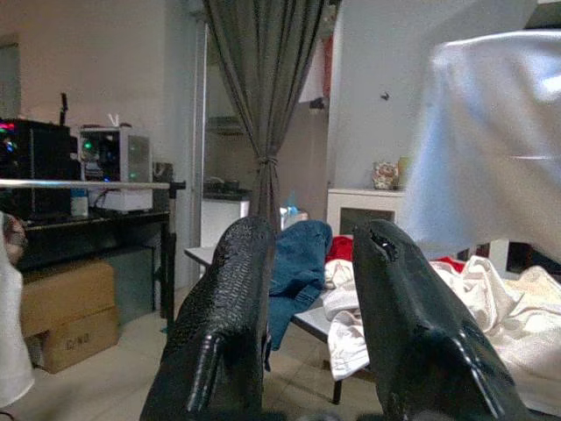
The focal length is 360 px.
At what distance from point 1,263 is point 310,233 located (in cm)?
79.5

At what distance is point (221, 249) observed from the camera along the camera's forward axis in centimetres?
7.8

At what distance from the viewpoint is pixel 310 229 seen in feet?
3.107

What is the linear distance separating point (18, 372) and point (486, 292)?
1.169 metres

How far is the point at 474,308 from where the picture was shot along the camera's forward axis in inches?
22.04

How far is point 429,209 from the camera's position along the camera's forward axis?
380mm

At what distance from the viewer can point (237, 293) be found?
6.4cm

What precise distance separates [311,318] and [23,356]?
87.4 cm

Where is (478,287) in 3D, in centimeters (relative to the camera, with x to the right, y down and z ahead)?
(31.7, 12.7, 58.6)

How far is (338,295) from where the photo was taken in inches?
24.41

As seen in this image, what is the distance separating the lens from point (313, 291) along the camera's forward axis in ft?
2.245

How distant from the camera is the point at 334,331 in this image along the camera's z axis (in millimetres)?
561

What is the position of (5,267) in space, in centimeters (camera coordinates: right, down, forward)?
(-72.1, 14.8, 92.0)

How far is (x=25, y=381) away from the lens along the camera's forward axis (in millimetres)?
998

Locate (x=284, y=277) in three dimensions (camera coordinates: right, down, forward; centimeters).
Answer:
(0.0, 14.2, 75.1)
